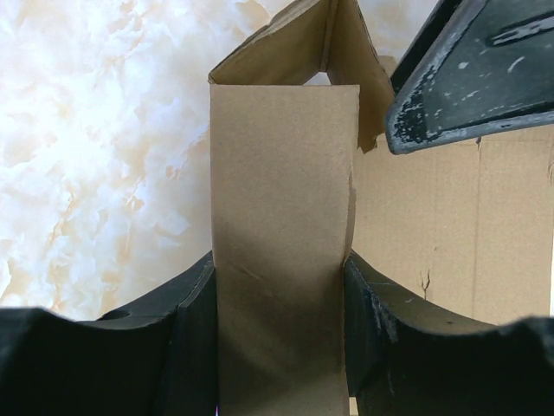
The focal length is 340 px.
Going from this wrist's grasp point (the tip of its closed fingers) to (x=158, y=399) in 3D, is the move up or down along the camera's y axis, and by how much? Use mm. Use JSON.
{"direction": "down", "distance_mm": 20}

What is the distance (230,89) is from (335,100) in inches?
1.32

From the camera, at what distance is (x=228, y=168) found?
10.9cm

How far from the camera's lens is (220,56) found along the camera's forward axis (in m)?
0.202

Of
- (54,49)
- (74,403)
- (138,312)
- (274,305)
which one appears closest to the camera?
(74,403)

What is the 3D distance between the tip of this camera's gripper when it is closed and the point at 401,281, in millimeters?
98

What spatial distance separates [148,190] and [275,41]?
0.413 ft

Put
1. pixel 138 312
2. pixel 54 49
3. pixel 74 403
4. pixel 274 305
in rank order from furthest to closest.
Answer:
pixel 54 49, pixel 274 305, pixel 138 312, pixel 74 403

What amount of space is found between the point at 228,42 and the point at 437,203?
0.531 feet

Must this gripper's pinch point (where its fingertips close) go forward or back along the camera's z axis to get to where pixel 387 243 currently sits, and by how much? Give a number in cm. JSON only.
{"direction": "forward", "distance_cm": 5.9}

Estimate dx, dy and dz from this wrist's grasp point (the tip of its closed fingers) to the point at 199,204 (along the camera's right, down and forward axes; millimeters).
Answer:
(-50, -21, 54)

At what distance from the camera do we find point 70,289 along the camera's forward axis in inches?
7.90

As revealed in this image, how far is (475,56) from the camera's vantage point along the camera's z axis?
8.8 cm

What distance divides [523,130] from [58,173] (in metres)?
0.287

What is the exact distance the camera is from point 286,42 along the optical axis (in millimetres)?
118

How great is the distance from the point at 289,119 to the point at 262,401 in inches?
3.74

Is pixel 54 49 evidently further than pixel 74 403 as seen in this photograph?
Yes

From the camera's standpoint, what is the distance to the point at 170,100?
0.202 meters

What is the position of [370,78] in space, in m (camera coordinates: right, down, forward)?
(0.030, -0.044, 0.114)

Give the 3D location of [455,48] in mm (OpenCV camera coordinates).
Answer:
(46, -42, 88)

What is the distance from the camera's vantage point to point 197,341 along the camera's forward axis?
88 millimetres

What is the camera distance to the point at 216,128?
0.108 m

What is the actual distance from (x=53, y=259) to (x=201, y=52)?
0.152 meters

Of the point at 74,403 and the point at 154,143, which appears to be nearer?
the point at 74,403

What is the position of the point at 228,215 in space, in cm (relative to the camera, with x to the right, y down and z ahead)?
(-1.7, 0.2, 11.0)

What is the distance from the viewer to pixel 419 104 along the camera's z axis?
95 mm

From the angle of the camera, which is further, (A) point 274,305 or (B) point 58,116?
(B) point 58,116
